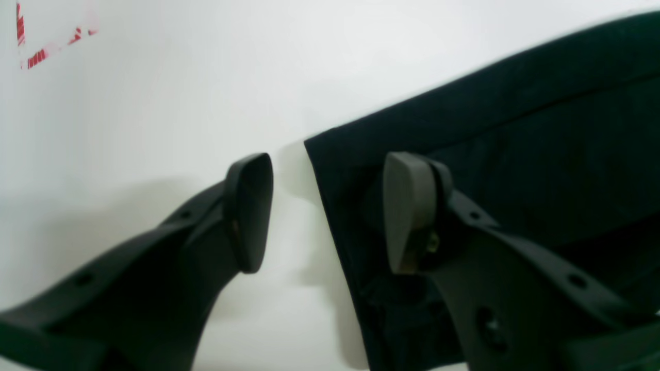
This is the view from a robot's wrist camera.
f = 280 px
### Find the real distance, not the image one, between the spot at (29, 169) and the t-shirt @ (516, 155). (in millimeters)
Approximately 351 millimeters.

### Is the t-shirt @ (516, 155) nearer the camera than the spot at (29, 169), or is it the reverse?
The t-shirt @ (516, 155).

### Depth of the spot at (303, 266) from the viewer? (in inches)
Approximately 7.3 inches.

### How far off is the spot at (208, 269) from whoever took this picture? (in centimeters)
Approximately 8.0 centimeters.

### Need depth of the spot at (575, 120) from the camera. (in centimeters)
Approximately 15.0 centimeters.

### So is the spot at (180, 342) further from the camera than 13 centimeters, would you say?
No.

